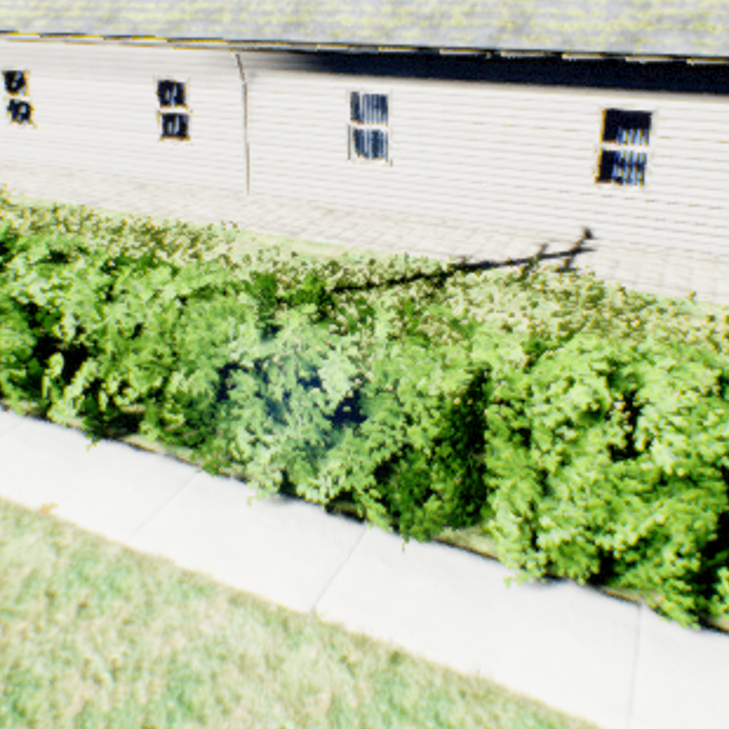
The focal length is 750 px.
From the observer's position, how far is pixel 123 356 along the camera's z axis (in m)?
7.37

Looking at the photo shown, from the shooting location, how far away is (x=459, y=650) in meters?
5.71

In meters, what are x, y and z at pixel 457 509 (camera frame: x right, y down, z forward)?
(0.78, 1.15, 6.65)

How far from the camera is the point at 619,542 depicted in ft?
18.7

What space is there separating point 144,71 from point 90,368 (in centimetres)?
1169

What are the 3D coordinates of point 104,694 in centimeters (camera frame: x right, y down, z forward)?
(-172, 211, 532)

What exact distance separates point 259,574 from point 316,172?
1133 cm

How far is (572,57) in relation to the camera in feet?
41.7

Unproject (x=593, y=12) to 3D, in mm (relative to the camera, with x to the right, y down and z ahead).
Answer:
(4147, -6391, 12853)

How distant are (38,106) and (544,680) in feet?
60.1

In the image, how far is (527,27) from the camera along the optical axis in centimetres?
1311

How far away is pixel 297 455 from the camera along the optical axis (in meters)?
6.87

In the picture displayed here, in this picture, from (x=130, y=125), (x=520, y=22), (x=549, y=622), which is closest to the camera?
(x=549, y=622)

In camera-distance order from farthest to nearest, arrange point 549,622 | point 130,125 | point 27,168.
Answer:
point 27,168
point 130,125
point 549,622

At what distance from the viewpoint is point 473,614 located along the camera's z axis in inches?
236

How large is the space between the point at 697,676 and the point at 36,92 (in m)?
18.9

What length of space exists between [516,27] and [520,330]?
6325mm

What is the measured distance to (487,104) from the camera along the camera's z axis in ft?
45.5

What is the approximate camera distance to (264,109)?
1582 cm

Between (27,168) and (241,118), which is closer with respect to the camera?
(241,118)

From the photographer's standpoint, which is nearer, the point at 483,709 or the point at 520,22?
the point at 483,709

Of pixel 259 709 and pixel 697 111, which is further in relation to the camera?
pixel 697 111

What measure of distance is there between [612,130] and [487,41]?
2.84 metres
